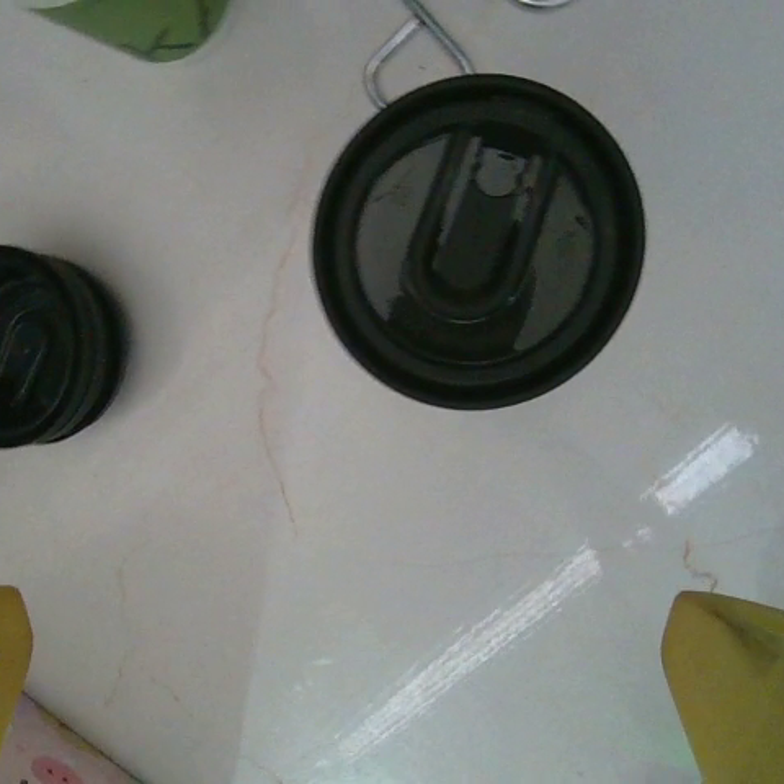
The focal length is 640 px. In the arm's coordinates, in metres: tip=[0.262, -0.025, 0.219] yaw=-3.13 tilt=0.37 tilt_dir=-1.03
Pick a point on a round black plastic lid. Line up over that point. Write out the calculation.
Round black plastic lid: pixel (481, 232)
Where the gripper would land: (431, 400)
Offset right in the picture ≈ 0.018 m
Offset up in the picture ≈ 0.063 m
Picture right, in the arm's axes = (cos(yaw), sin(yaw)) = (cos(-3.13), sin(-3.13)) = (-1.000, -0.012)
Picture up, in the arm's axes = (-sin(yaw), cos(yaw)) = (0.012, -1.000)
Move = offset right × picture right + offset up × picture up = 0.018 × (-1.000, -0.012) + 0.063 × (0.012, -1.000) = (-0.017, -0.063) m
Target = tip + move = (0.262, -0.025) + (-0.017, -0.063) = (0.245, -0.088) m
Distance to move = √((-0.017)² + (-0.063)²) = 0.065 m
Lined up already (within 0.02 m)? 0.065 ≥ 0.02, so no
